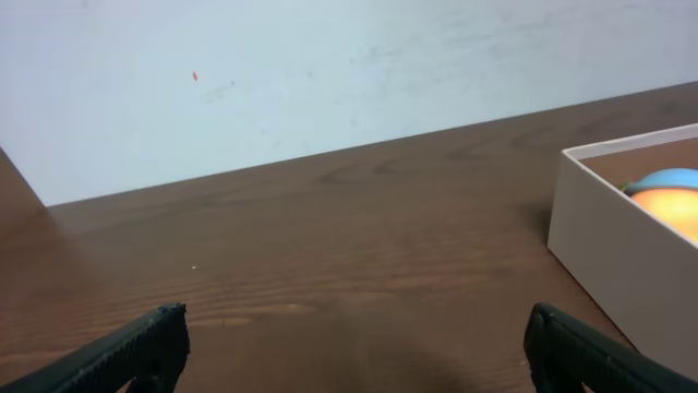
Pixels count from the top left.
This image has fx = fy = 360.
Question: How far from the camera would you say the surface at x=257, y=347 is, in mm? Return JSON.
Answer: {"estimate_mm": 298}

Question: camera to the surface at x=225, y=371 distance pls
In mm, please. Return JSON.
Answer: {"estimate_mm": 284}

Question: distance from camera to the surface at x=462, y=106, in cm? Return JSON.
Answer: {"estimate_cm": 59.4}

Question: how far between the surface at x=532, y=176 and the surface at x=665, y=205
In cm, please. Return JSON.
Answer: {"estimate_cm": 24.0}

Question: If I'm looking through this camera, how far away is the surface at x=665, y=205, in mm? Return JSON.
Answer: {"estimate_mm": 212}

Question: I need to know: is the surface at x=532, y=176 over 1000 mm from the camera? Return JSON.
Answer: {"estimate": false}

